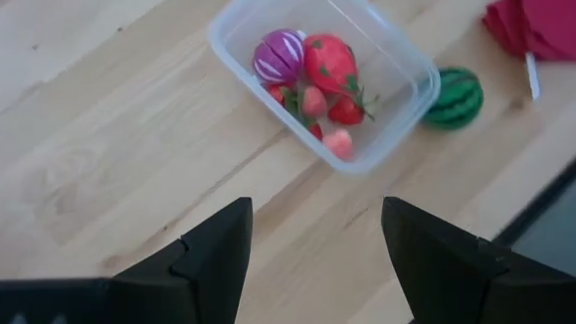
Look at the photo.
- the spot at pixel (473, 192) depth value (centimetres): 34.0
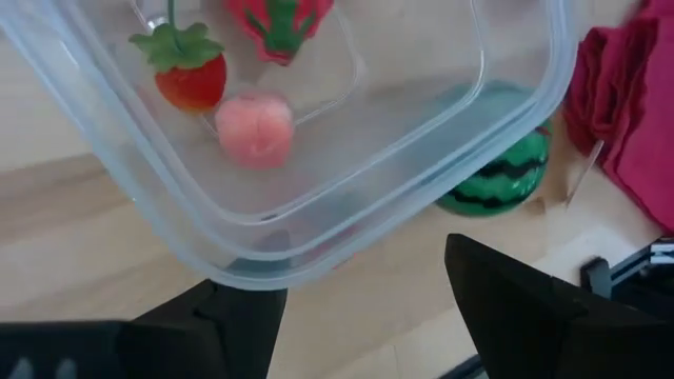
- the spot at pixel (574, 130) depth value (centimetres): 22.9
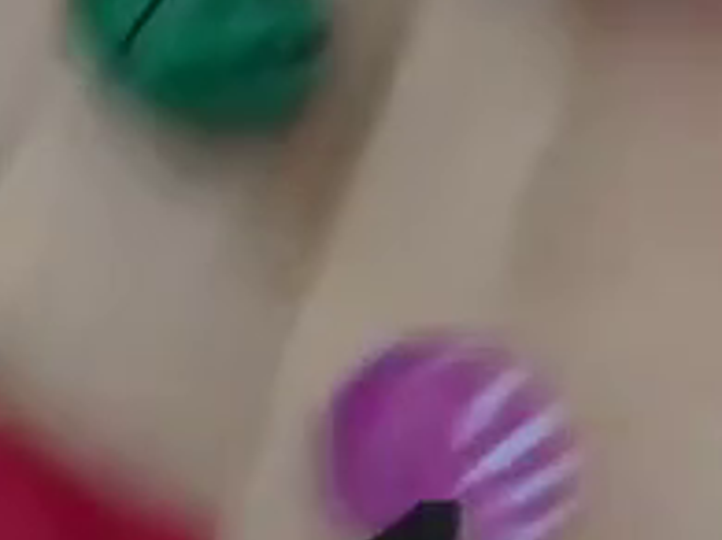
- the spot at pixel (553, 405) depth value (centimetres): 27.5
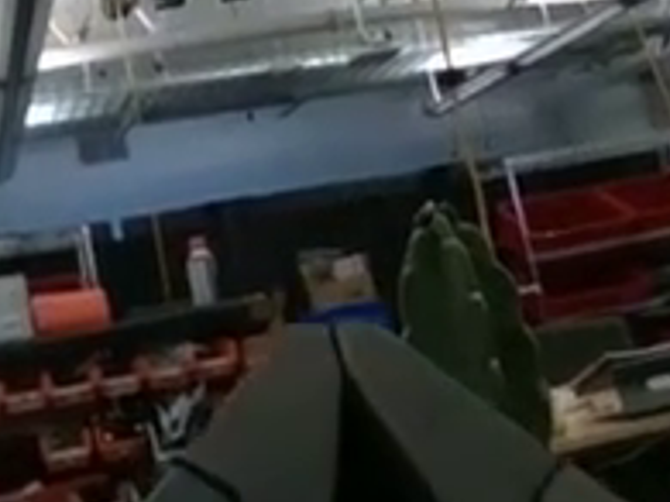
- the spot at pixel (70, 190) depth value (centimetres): 468.6
